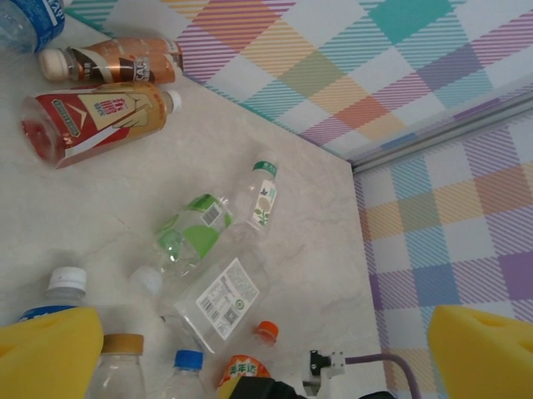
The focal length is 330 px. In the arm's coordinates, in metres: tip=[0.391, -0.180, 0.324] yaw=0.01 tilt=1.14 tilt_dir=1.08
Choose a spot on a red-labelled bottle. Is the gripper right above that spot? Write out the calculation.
Red-labelled bottle: at (101, 116)
Where the gripper would land: (7, 352)
Gap right in the picture: about 0.001 m
Gap up in the picture: about 0.215 m
Picture right, in the arm's axes = (cos(yaw), sin(yaw)) = (cos(0.01), sin(0.01)) = (1.000, 0.010)
Picture up, in the arm's axes = (-sin(yaw), cos(yaw)) = (-0.010, 1.000)
Move = gap right * picture right + gap up * picture up = 0.001 * (1.000, 0.010) + 0.215 * (-0.010, 1.000) = (-0.001, 0.215) m
New position = tip + move = (0.391, -0.180) + (-0.001, 0.215) = (0.390, 0.035) m
Distance to move = sqrt((-0.001)^2 + 0.215^2) = 0.215 m
Lined up (within 0.02 m)? 0.215 >= 0.02, so no
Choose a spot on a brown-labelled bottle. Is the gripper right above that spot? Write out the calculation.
Brown-labelled bottle: at (126, 61)
Where the gripper would land: (7, 352)
Gap right in the picture: about 0.013 m
Gap up in the picture: about 0.316 m
Picture right, in the arm's axes = (cos(yaw), sin(yaw)) = (cos(0.01), sin(0.01)) = (1.000, 0.010)
Picture up, in the arm's axes = (-sin(yaw), cos(yaw)) = (-0.010, 1.000)
Move = gap right * picture right + gap up * picture up = 0.013 * (1.000, 0.010) + 0.316 * (-0.010, 1.000) = (0.010, 0.316) m
New position = tip + move = (0.391, -0.180) + (0.010, 0.316) = (0.401, 0.136) m
Distance to move = sqrt(0.010^2 + 0.316^2) = 0.316 m
Lined up (within 0.02 m)? 0.316 >= 0.02, so no
